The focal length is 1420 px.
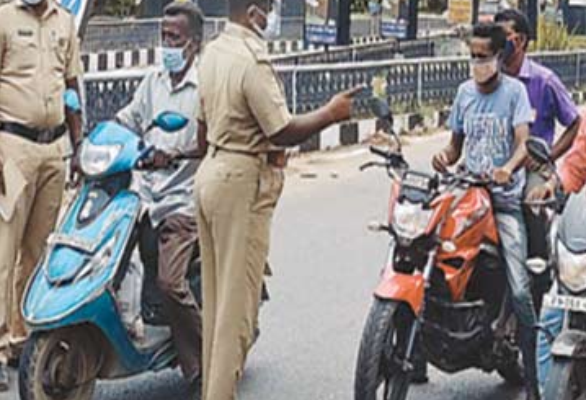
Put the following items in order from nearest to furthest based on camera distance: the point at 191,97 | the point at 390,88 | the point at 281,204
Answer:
the point at 191,97
the point at 281,204
the point at 390,88

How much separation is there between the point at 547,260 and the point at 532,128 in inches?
37.3

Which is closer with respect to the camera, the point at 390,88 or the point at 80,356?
the point at 80,356

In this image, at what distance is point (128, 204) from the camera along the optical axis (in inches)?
240

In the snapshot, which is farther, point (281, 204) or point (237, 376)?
point (281, 204)

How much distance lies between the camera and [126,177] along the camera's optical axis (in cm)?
612

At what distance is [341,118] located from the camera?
205 inches

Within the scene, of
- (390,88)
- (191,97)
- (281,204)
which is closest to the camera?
(191,97)

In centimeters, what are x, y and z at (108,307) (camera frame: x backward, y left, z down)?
(-593, 77, 45)

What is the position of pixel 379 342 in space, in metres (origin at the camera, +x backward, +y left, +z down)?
(-5.73, -0.35, 0.57)

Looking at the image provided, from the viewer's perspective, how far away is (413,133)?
801 inches

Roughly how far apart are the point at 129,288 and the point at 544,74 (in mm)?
2354

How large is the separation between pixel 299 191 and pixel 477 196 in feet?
25.7

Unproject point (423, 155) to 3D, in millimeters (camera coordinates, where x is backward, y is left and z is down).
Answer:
(-17698, -1631, -551)

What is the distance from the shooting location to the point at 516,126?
6396 mm

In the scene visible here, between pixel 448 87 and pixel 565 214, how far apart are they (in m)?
17.2

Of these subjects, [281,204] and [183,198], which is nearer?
[183,198]

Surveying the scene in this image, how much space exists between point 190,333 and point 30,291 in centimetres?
81

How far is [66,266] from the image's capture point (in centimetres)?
591

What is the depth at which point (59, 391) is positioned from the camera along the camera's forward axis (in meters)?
6.03

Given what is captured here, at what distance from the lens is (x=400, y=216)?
19.3 ft

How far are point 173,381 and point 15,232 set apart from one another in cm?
105

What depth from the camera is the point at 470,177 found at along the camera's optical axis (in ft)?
19.9
